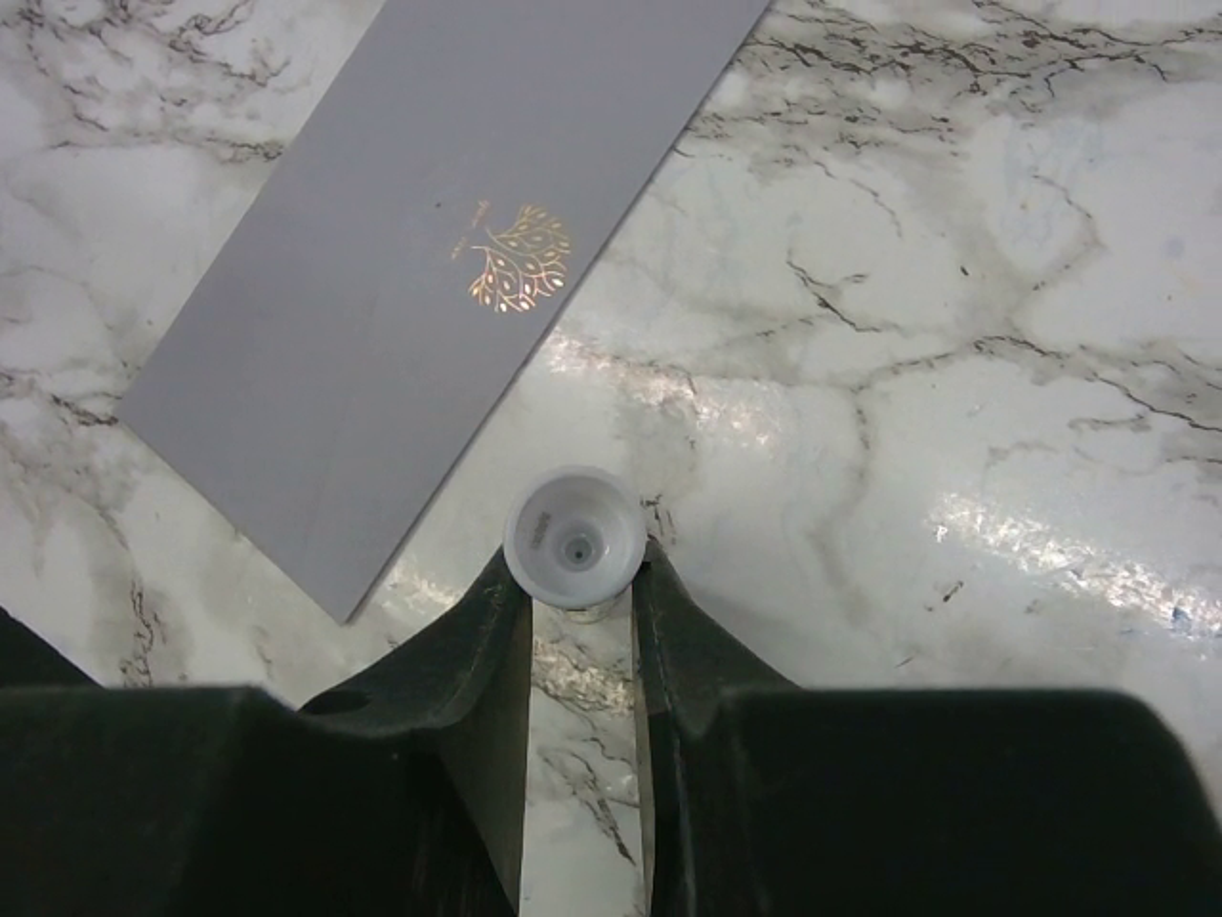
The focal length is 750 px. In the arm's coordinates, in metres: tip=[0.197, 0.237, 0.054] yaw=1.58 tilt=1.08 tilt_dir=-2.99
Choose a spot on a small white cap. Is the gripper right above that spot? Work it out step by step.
Small white cap: pixel (575, 526)
Where the gripper would land: (585, 561)
Error right in the image ≈ 0.009 m
Error up in the image ≈ 0.003 m
Image right, in the arm's axes = (cos(yaw), sin(yaw)) = (cos(1.58), sin(1.58)) = (-0.009, 1.000)
Image up, in the arm's axes = (-sin(yaw), cos(yaw)) = (-1.000, -0.009)
Move = error right * image right + error up * image up = 0.009 * (-0.009, 1.000) + 0.003 * (-1.000, -0.009) = (-0.003, 0.009) m
Target = tip + move = (0.197, 0.237) + (-0.003, 0.009) = (0.194, 0.246) m
Length of the move = sqrt((-0.003)^2 + 0.009^2) = 0.009 m
Lined up (within 0.02 m)? 0.009 < 0.02, so yes
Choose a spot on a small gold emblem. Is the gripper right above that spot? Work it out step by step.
Small gold emblem: pixel (524, 272)
Where the gripper would land: (585, 561)
Error right in the image ≈ -0.028 m
Error up in the image ≈ 0.081 m
Image right, in the arm's axes = (cos(yaw), sin(yaw)) = (cos(1.58), sin(1.58)) = (-0.009, 1.000)
Image up, in the arm's axes = (-sin(yaw), cos(yaw)) = (-1.000, -0.009)
Move = error right * image right + error up * image up = -0.028 * (-0.009, 1.000) + 0.081 * (-1.000, -0.009) = (-0.081, -0.029) m
Target = tip + move = (0.197, 0.237) + (-0.081, -0.029) = (0.116, 0.208) m
Length of the move = sqrt((-0.081)^2 + (-0.029)^2) = 0.086 m
Lined up (within 0.02 m)? 0.086 >= 0.02, so no
